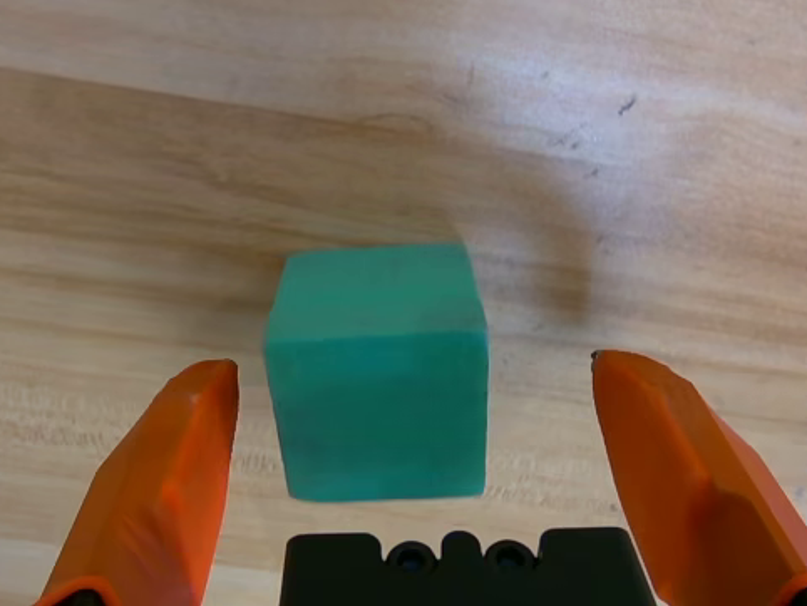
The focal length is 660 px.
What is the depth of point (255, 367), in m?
0.169
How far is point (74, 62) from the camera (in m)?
0.132
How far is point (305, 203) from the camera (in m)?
0.146
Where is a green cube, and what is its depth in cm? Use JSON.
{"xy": [379, 333], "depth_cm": 11.7}
